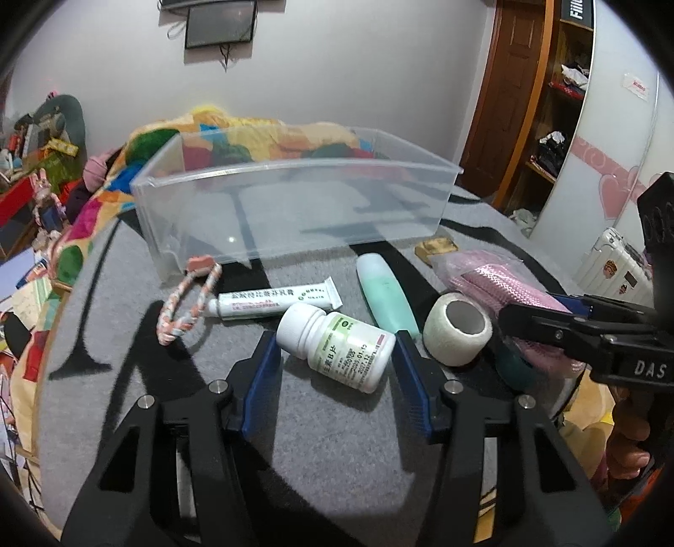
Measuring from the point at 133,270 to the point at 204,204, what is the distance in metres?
0.09

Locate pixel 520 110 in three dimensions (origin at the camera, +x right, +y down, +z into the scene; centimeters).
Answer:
(143.3, -125.5, 133.5)

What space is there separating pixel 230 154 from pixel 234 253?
0.15 m

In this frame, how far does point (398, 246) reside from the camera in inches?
8.75

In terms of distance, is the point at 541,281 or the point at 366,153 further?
the point at 366,153

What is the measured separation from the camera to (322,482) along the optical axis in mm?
82

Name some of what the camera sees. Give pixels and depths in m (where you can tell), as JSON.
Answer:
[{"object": "clear plastic bin", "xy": [295, 206]}, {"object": "white plastic pill bottle", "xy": [337, 346], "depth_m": 0.104}]

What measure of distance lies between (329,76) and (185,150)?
63.97 inches

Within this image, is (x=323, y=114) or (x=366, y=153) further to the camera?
(x=323, y=114)

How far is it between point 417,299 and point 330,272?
6.5cm

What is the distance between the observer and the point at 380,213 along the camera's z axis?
8.01 inches

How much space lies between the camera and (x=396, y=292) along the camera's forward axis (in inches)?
6.24

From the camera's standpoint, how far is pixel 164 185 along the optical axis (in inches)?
4.73

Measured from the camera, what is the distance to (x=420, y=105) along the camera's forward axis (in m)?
1.72

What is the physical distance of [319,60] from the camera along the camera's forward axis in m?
1.25

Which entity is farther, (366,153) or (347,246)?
(366,153)

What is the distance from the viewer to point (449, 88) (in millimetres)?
1661

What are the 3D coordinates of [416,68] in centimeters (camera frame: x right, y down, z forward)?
(60.8, -156.0, 145.9)
